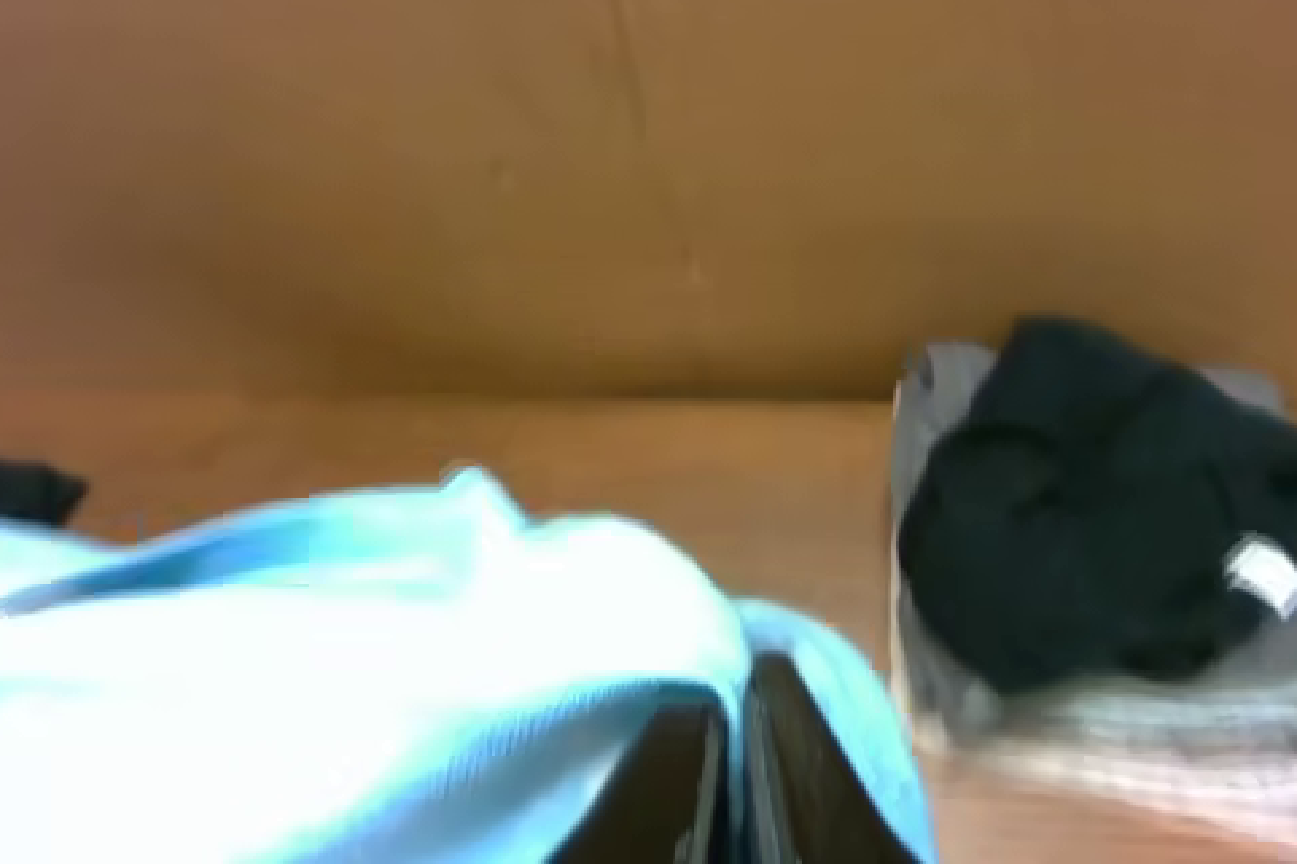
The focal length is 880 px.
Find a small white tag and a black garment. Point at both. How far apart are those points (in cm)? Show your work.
Small white tag: pixel (1263, 571), depth: about 49.3 cm
Black garment: pixel (1107, 472), depth: about 52.0 cm
Gap across the image: about 9.5 cm
Depth gap = 52.0 - 49.3 = 2.7 cm
Total distance = sqrt(gap across the image^2 + depth gap^2) = sqrt(9.5^2 + 2.7^2) = 9.9 cm
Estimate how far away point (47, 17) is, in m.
0.477
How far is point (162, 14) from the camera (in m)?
0.470
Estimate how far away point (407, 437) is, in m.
0.754
